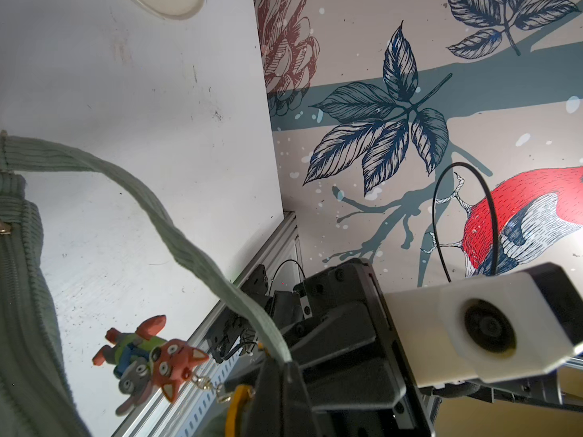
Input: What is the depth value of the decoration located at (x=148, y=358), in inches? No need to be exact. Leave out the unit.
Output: 5
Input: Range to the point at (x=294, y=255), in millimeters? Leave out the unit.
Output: 792
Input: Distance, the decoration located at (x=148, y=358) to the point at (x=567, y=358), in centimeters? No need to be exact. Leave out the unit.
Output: 17
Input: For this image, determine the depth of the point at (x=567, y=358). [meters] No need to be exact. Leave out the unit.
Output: 0.10
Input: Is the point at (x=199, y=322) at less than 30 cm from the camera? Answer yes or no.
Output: no
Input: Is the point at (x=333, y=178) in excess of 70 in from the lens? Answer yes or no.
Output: no
